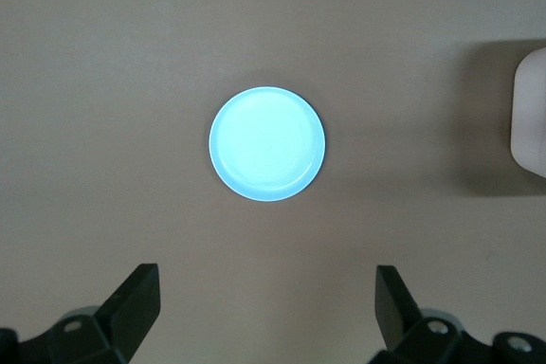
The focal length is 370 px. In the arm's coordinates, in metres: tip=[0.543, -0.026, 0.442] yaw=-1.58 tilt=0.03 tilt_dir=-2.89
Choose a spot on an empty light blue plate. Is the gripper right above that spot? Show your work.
Empty light blue plate: at (267, 144)
Spot straight below the gripper: (281, 152)
Error right in the picture: about -0.023 m
Error up in the picture: about 0.014 m
Picture right, in the arm's axes = (cos(yaw), sin(yaw)) = (cos(-1.58), sin(-1.58)) = (-0.009, -1.000)
Picture up, in the arm's axes = (-sin(yaw), cos(yaw)) = (1.000, -0.009)
Move = error right * picture right + error up * picture up = -0.023 * (-0.009, -1.000) + 0.014 * (1.000, -0.009) = (0.014, 0.023) m
Target = tip + move = (0.543, -0.026) + (0.014, 0.023) = (0.557, -0.003) m
Distance to move = sqrt(0.014^2 + 0.023^2) = 0.027 m
Lined up (within 0.02 m)? 0.027 >= 0.02, so no
